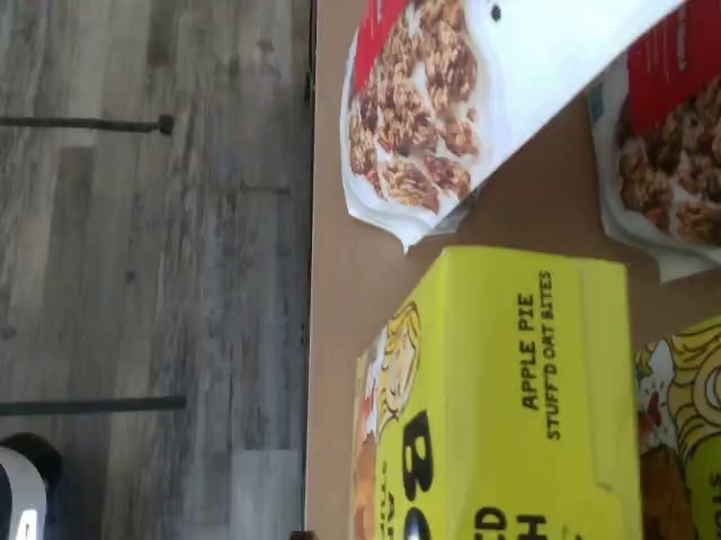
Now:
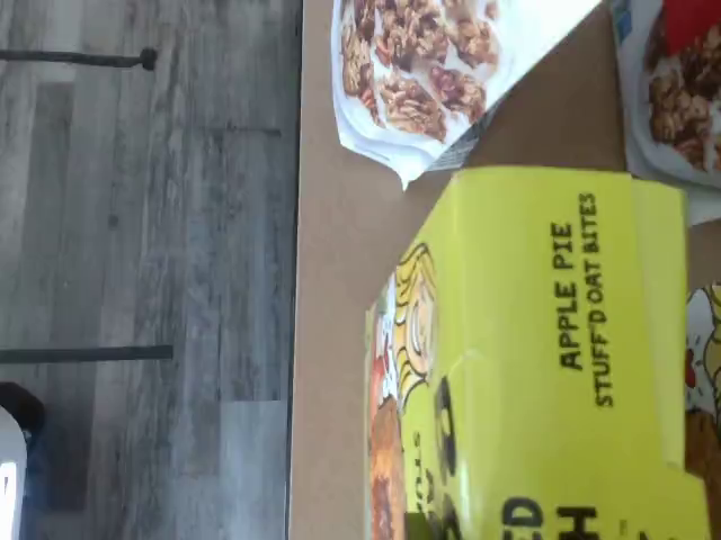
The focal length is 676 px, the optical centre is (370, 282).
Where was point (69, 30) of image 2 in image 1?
[90, 99]
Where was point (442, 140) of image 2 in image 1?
[436, 212]
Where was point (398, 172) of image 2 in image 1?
[399, 238]
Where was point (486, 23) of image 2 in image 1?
[468, 123]
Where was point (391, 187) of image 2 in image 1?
[393, 250]
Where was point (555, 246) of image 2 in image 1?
[521, 312]
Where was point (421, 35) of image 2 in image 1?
[416, 130]
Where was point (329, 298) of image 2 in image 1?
[340, 350]
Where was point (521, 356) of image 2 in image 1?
[493, 395]
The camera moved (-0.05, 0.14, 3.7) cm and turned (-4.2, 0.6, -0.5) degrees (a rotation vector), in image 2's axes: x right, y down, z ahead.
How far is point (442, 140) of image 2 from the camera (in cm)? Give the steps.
Same point in image 1: (436, 212)
Lens distortion: small
Corrected for the turn = (436, 212) rotated by (4.2, -0.6, 0.5) degrees = (430, 162)
Shift in y = 162 - 140 = 22 px
Pixels from centre = 162 - 282 = -120 px
Depth = (focal length * move down - pixels from centre * move ahead) / shift = (676 * 0.14 - (-120) * 3.7) / 22 = (94.64 - (-444)) / 22 = 538.64 / 22 = 24.5 cm
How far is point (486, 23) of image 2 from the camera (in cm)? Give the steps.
Same point in image 1: (468, 123)
Lens distortion: small
Corrected for the turn = (468, 123) rotated by (4.2, -0.6, 0.5) degrees = (464, 71)
Shift in y = 71 - 23 = 48 px
Pixels from centre = 71 - 282 = -211 px
Depth = (focal length * move down - pixels from centre * move ahead) / shift = (676 * 0.14 - (-211) * 3.7) / 48 = (94.64 - (-780.7)) / 48 = 875.34 / 48 = 18.2 cm
